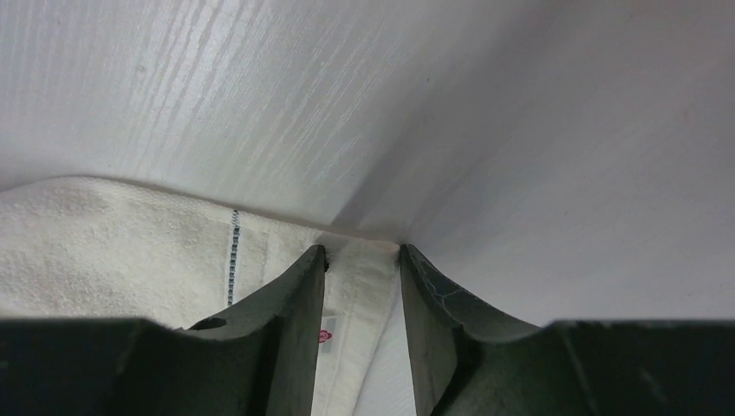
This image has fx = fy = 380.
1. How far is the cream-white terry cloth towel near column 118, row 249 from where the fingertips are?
0.102 meters.
